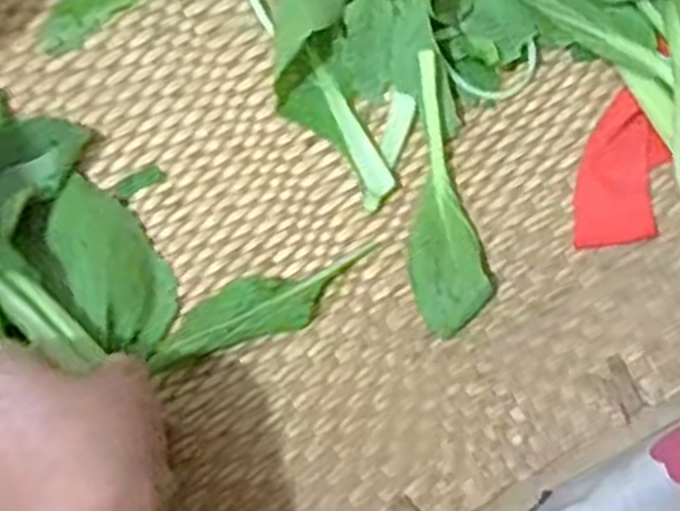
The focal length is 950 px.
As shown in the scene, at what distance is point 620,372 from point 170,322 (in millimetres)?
222

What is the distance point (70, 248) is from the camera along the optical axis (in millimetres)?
496

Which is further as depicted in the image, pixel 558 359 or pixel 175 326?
pixel 175 326

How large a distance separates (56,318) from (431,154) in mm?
199

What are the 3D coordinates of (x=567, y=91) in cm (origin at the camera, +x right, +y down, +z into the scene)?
(12.4, -8.9, 50.1)

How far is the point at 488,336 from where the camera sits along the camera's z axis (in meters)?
0.443

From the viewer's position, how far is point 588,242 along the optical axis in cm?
44.6

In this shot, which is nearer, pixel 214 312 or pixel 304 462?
pixel 304 462

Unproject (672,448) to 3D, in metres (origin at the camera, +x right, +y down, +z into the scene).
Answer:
(0.133, 0.077, 0.371)

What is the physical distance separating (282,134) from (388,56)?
72 mm

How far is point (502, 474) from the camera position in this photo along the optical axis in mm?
399

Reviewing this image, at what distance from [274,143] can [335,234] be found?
0.067 metres

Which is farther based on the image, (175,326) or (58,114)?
(58,114)

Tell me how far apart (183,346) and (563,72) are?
0.807ft

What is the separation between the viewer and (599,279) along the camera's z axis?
44.1cm

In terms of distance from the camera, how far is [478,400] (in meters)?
0.420

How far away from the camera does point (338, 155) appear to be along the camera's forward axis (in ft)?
1.667

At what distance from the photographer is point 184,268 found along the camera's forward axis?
19.72 inches

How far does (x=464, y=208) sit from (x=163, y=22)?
0.717 feet

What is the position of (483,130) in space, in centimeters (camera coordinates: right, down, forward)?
(7.8, -6.8, 50.3)

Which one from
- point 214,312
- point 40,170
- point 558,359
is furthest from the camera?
point 40,170

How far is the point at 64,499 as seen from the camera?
34.1 centimetres

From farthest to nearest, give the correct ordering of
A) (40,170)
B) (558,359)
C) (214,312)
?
(40,170)
(214,312)
(558,359)
